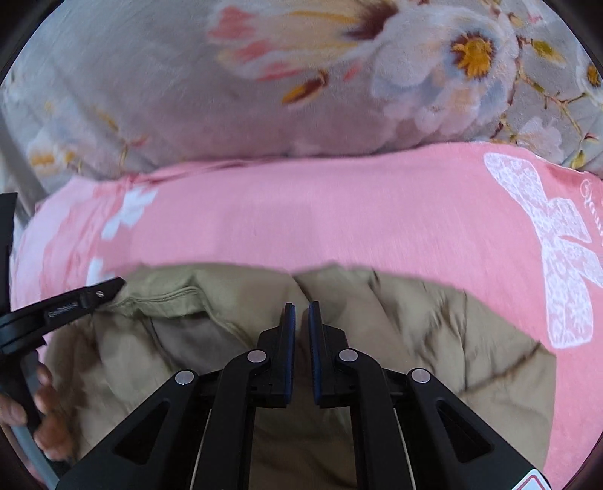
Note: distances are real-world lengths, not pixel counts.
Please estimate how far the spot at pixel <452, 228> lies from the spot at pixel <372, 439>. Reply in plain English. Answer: It comes to 193mm.
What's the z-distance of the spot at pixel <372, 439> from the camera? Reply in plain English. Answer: Approximately 41mm.
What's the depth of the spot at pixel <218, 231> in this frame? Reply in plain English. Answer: About 228mm from the camera.
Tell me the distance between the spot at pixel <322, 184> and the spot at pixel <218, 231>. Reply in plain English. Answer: It comes to 122mm.
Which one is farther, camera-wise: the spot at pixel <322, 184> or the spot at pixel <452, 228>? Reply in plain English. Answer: The spot at pixel <322, 184> is deeper.
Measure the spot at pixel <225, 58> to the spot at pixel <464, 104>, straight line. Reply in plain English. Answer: Looks like 273mm.
